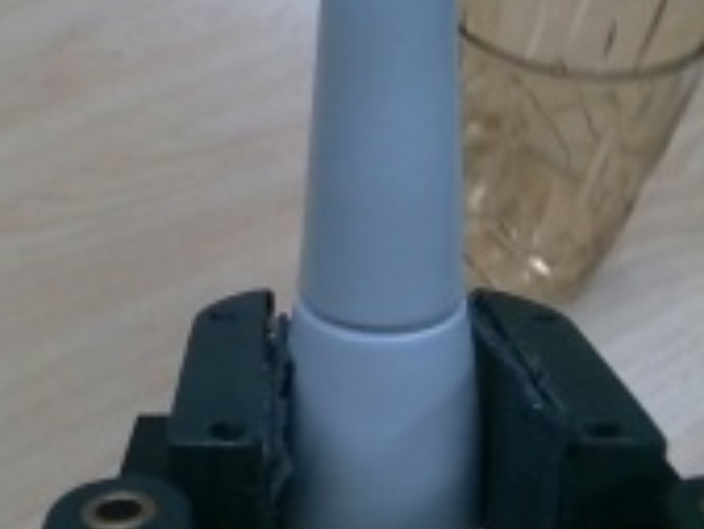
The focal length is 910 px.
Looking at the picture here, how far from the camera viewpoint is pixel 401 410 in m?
0.088

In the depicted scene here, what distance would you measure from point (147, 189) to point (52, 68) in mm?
73

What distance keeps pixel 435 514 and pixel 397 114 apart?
1.57 inches

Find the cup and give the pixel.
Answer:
(593, 68)

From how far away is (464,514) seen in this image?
0.308 feet

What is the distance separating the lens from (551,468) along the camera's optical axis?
0.078m

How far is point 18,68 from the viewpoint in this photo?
342mm

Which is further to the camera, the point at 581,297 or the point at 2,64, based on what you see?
the point at 2,64

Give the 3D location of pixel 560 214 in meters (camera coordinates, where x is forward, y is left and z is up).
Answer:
(0.253, -0.056, 0.013)

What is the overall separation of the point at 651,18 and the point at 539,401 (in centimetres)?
20.4

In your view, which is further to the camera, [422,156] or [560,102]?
[560,102]

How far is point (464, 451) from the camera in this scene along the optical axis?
93mm

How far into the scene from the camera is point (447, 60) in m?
0.087

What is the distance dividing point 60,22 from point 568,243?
220mm

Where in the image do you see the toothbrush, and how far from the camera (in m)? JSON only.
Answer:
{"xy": [376, 364], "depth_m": 0.088}

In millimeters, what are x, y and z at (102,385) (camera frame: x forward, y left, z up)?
(267, 76, -37)

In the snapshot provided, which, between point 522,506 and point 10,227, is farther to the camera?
point 10,227

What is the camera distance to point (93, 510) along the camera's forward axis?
69 millimetres

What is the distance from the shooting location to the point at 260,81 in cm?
34.3
